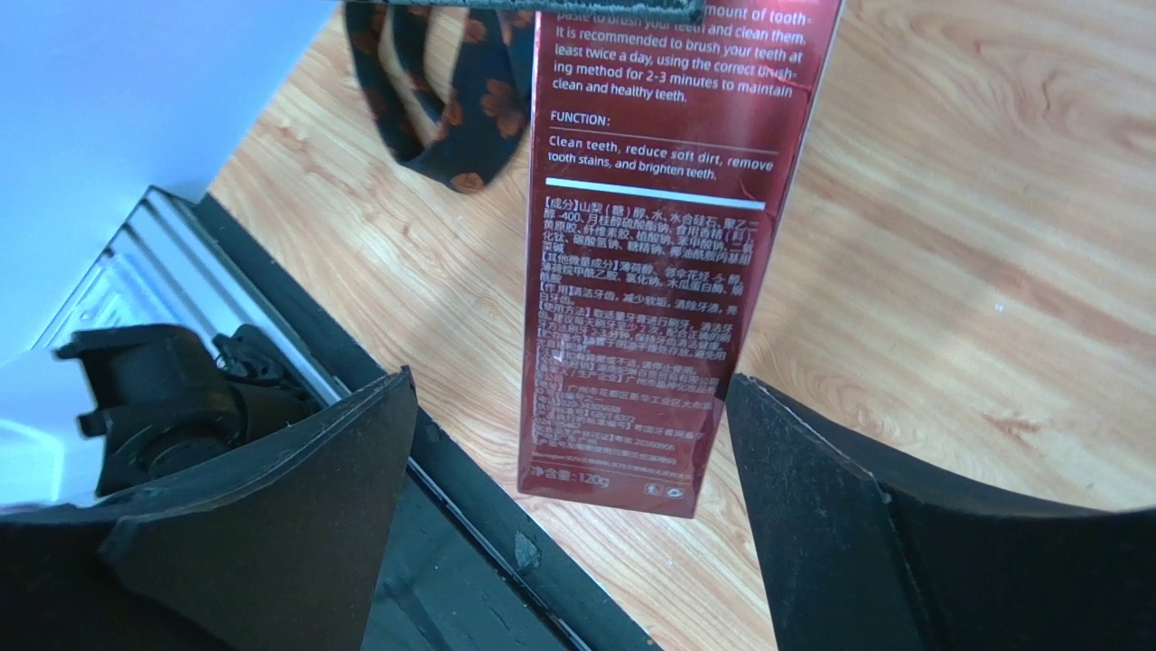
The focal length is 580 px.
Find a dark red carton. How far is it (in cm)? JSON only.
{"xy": [644, 272], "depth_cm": 13.1}
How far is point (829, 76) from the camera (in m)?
0.351
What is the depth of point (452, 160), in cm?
38.8
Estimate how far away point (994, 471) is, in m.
0.281
